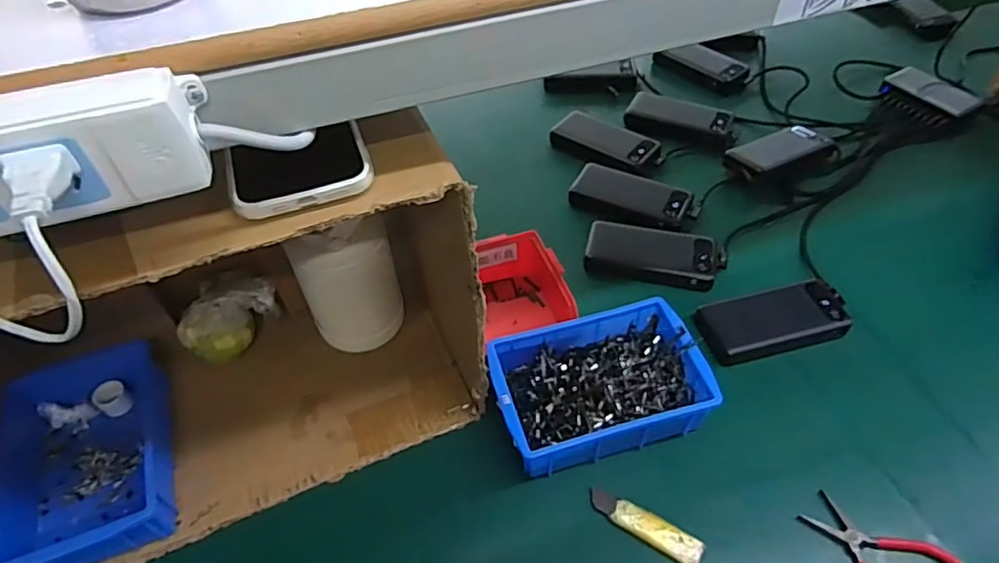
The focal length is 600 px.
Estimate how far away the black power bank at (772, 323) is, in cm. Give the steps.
Endpoints: (701, 337), (844, 304)
Actual size ≈ 16.5 cm
Apparent size = √((844 − 701)² + (337 − 304)²) = 147 px
Distance from the camera = focal length × actual size / apparent size = 600 × 16.5 / 147 = 67.3 cm
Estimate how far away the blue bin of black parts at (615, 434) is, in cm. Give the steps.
Endpoints: (501, 414), (704, 355)
Actual size ≈ 21.6 cm
Apparent size = √((704 − 501)² + (414 − 355)²) = 211 px
Distance from the camera = focal length × actual size / apparent size = 600 × 21.6 / 211 = 61.4 cm
